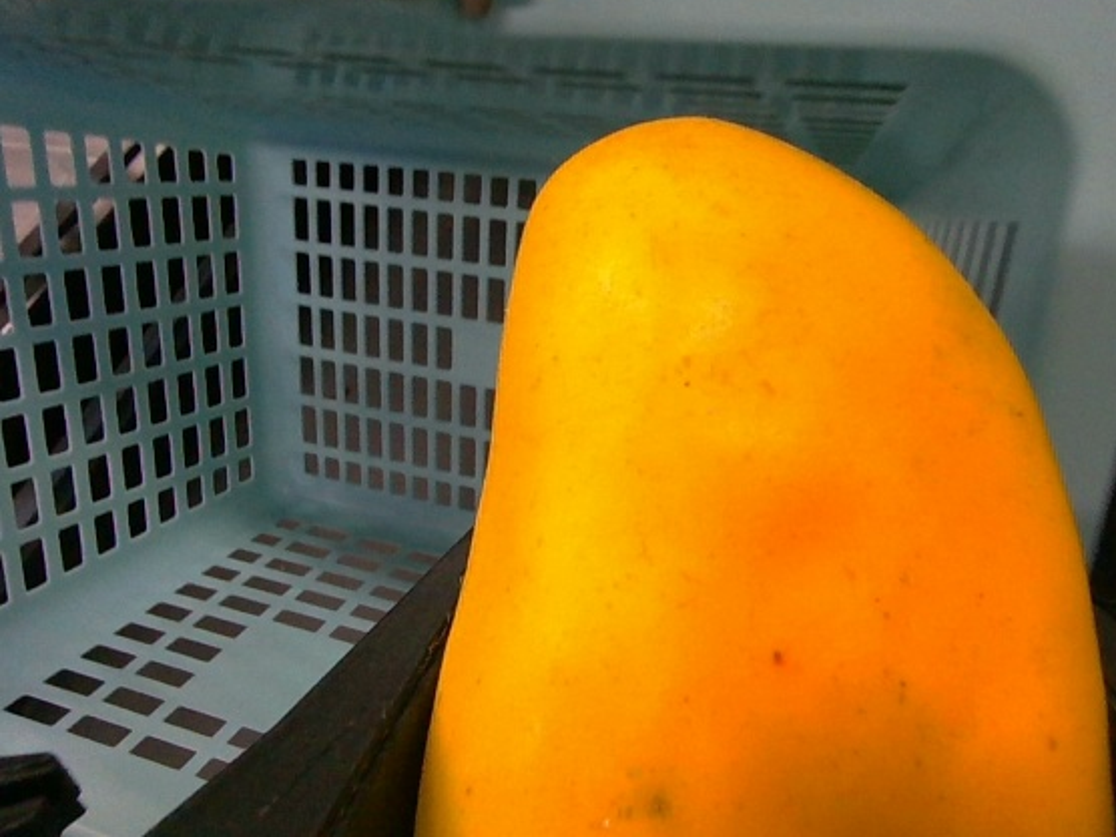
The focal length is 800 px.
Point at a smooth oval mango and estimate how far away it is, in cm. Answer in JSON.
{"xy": [773, 601], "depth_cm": 6.2}
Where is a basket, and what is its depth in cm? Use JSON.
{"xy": [273, 175], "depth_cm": 38.6}
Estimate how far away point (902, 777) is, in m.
0.060
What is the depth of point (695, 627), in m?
0.061
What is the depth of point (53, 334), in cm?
30.7
